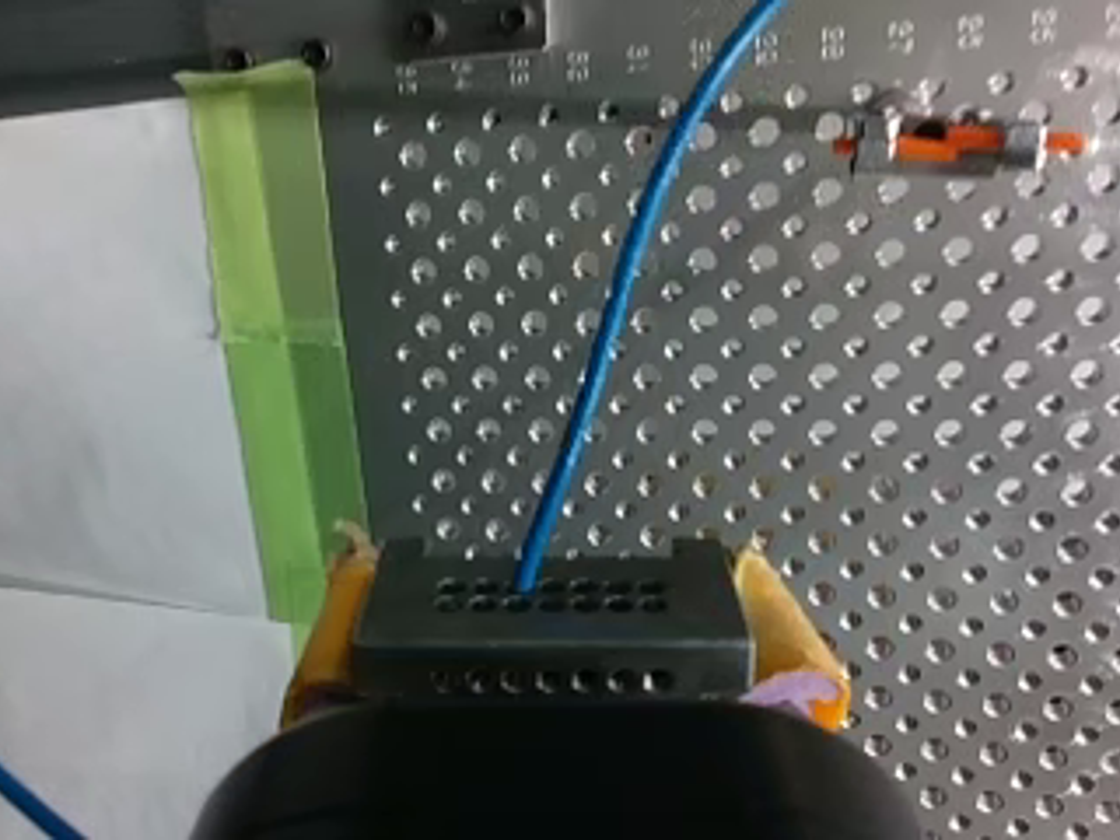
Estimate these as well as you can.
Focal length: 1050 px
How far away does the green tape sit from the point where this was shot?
Approx. 0.40 m
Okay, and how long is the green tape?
Approx. 0.19 m
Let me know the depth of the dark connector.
Approx. 0.11 m
